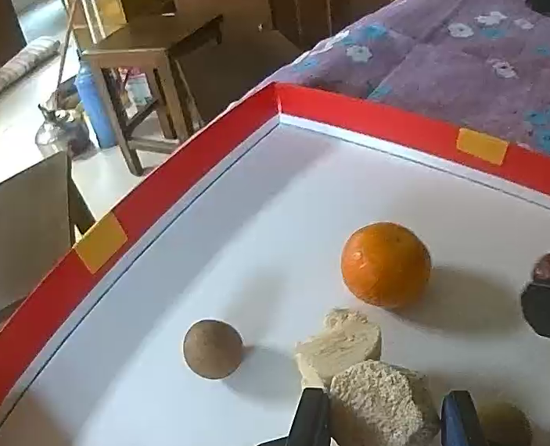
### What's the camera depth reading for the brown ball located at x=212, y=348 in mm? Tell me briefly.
Its depth is about 160 mm.

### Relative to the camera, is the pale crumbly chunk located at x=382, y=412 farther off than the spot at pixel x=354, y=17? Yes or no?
No.

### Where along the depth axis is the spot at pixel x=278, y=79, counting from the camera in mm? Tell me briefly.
332 mm from the camera.

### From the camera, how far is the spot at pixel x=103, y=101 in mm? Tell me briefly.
Looks like 1478 mm.

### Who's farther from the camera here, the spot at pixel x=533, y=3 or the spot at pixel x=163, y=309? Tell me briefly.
The spot at pixel x=533, y=3 is more distant.

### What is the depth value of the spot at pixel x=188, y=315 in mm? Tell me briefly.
About 196 mm from the camera.

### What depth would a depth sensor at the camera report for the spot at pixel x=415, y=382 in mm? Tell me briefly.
112 mm from the camera.

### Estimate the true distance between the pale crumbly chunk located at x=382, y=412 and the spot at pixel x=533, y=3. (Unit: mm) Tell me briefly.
roughly 471 mm

